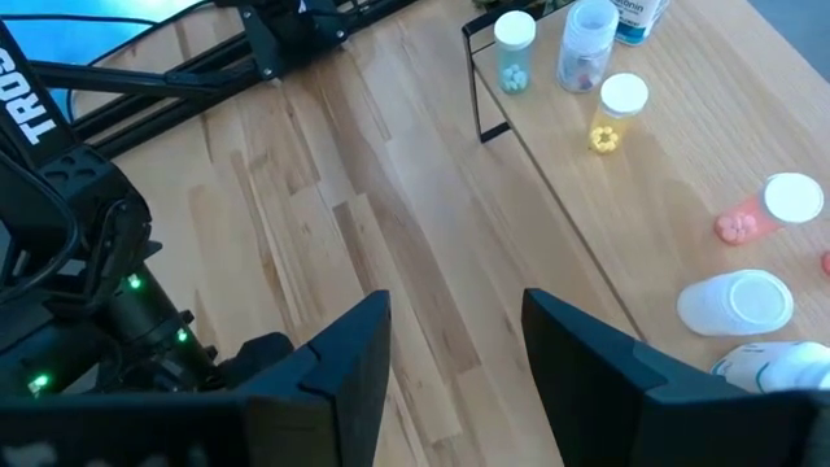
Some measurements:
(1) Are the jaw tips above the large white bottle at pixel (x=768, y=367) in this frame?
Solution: yes
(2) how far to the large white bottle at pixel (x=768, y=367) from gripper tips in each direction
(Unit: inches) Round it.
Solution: right: 6 inches, down: 3 inches and forward: 3 inches
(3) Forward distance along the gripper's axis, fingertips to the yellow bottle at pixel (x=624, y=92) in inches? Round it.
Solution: 7 inches
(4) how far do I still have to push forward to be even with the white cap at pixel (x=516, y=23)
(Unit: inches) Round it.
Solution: 8 inches
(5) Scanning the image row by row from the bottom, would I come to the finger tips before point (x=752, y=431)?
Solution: no
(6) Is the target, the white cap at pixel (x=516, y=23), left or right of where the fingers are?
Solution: right
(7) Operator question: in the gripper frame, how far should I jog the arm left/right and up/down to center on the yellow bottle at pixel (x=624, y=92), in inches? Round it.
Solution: right: 4 inches and up: 2 inches
